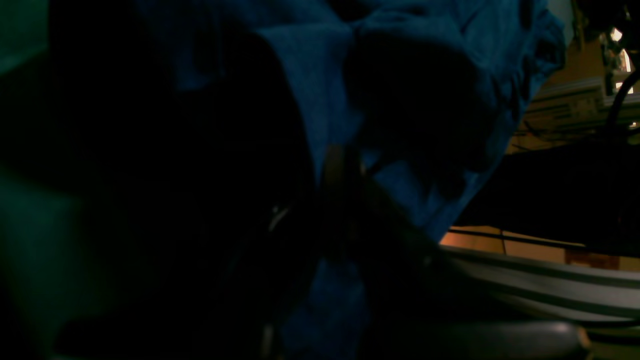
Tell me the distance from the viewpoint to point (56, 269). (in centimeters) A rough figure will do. approx. 7 cm
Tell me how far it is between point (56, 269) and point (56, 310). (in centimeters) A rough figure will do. approx. 1 cm
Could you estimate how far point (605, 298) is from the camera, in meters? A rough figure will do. approx. 0.19 m
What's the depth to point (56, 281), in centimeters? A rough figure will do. approx. 7 cm
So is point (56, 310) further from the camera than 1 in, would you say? yes
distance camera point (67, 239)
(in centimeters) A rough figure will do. approx. 7 cm
